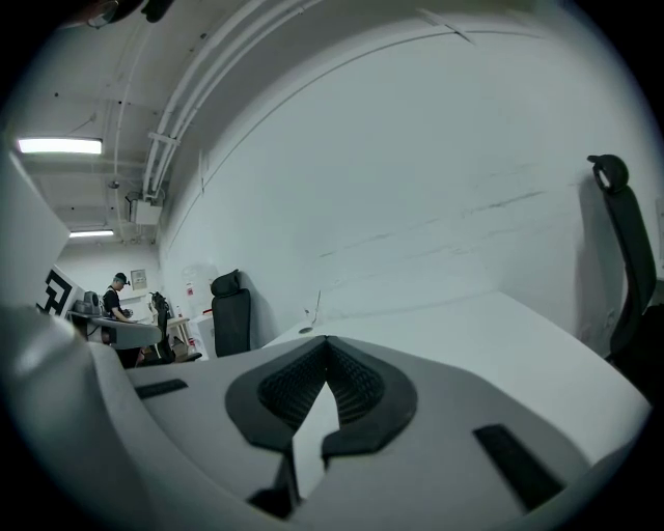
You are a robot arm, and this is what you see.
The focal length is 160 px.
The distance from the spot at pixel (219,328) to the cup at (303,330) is 33 inches.
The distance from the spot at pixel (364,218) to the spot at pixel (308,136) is 23 inches.
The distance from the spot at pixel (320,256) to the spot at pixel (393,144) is 24 inches.
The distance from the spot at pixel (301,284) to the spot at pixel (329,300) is 7 inches.
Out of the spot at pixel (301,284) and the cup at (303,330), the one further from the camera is the spot at pixel (301,284).
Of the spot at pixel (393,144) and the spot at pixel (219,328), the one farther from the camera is the spot at pixel (219,328).
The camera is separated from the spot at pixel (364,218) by 25 inches.
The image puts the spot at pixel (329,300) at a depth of 29 inches.
